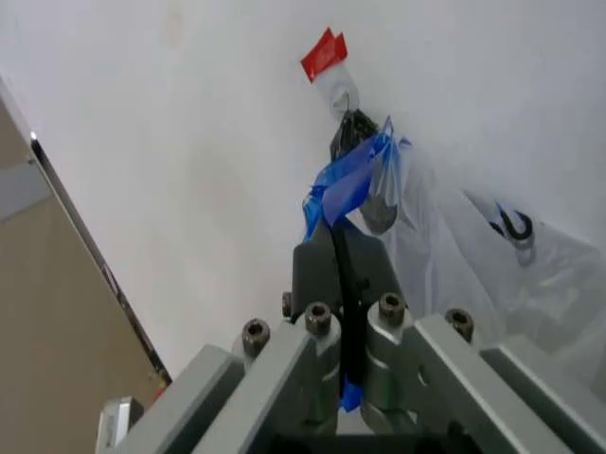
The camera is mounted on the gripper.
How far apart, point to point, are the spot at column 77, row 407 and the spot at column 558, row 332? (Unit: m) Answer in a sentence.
The distance from the spot at column 77, row 407 to the spot at column 558, row 332 is 2.064 m.
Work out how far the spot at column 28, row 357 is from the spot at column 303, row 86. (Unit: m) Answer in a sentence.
A string stretched from the spot at column 28, row 357 to the spot at column 303, row 86 would measure 1.898 m.
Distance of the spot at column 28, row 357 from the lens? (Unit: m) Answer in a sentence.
The range from the camera to the spot at column 28, row 357 is 1.535 m.
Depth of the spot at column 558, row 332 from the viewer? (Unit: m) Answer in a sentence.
In this image, the depth of the spot at column 558, row 332 is roughly 0.305 m.
